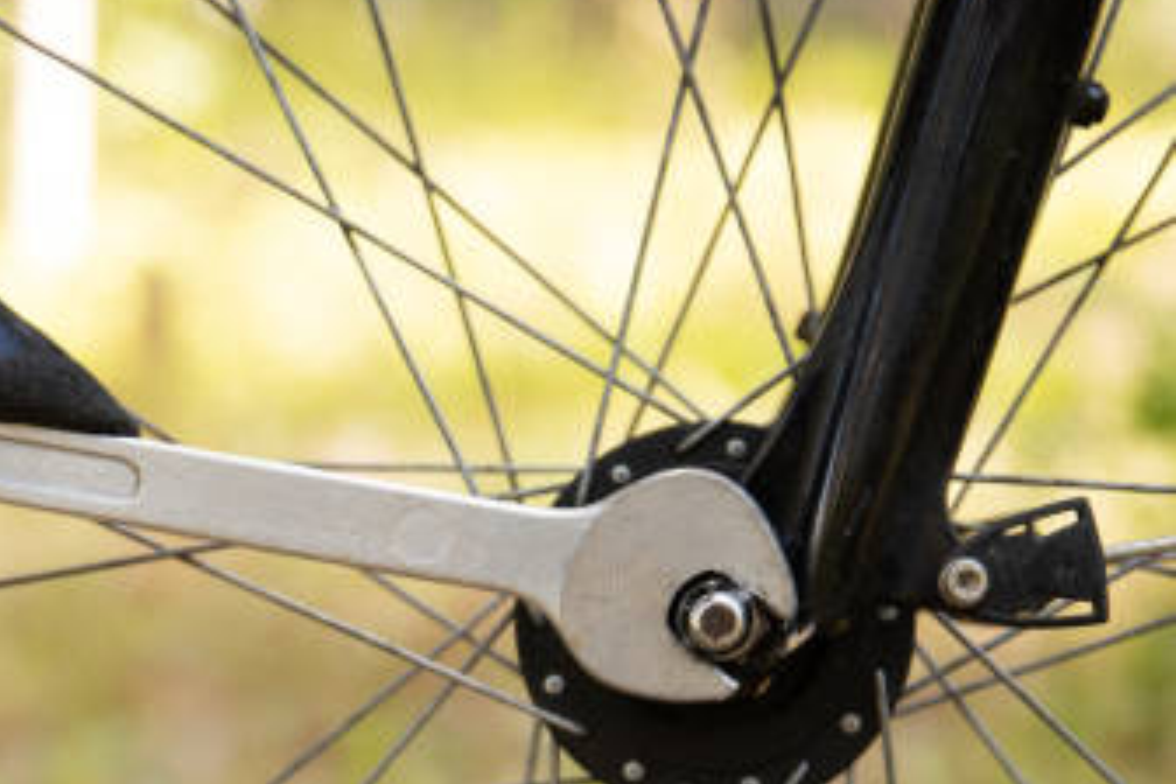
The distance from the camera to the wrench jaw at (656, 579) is 72.4 centimetres.
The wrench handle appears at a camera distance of 72.5 centimetres.
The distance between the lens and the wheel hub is 71.7 centimetres.
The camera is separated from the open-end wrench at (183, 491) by 72.7 centimetres.
